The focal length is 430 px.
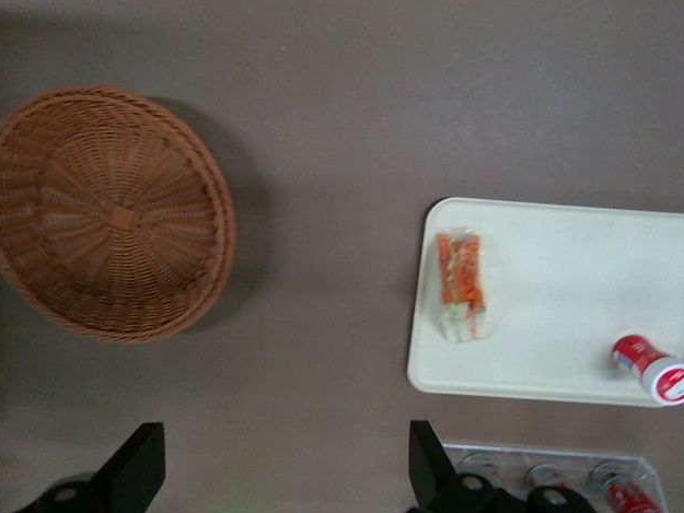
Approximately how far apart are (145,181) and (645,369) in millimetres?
630

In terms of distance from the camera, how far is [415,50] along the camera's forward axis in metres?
0.469

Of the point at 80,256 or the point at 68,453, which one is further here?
the point at 68,453

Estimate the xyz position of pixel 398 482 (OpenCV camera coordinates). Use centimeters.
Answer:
(8.5, 33.7, 62.4)

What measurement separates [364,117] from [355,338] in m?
0.280

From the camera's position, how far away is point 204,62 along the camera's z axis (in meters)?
0.480

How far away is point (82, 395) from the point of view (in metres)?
0.603

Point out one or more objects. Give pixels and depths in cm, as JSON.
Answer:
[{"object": "sandwich", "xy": [462, 286], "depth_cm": 44.9}, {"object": "small red-capped bottle", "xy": [652, 370], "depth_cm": 48.2}, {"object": "cream tray", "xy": [564, 344], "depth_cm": 55.3}, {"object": "round reddish-brown basket", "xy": [109, 212], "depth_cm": 51.3}]

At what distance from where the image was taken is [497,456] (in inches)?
23.71

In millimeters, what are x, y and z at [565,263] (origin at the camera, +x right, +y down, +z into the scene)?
(278, 8, 523)

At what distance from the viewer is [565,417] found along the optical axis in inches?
23.05

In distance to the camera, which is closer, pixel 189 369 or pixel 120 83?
pixel 120 83

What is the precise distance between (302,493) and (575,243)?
52.4cm

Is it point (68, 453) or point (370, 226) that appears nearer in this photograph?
point (370, 226)

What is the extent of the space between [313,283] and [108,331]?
257mm

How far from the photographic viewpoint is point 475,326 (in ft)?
1.689

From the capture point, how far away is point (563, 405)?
22.86 inches

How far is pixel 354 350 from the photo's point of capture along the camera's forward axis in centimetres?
56.9
